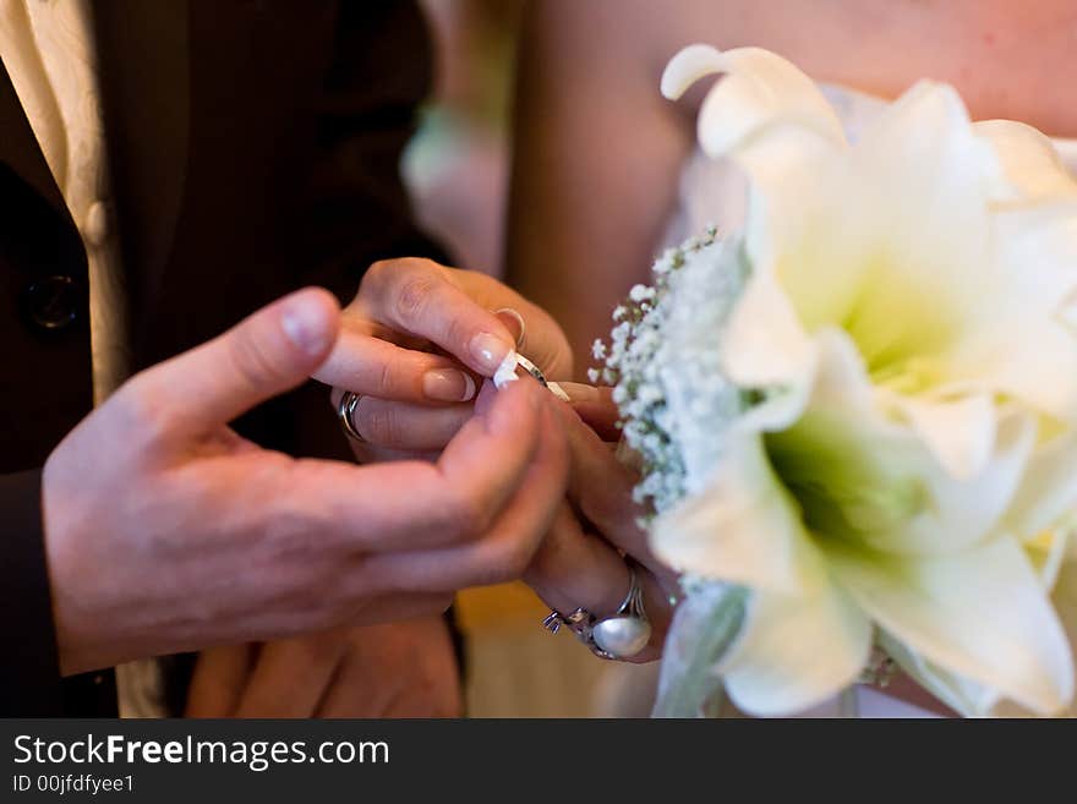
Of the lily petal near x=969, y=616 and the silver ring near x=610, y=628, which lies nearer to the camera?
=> The lily petal.
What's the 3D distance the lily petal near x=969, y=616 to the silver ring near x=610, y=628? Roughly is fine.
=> 11cm.
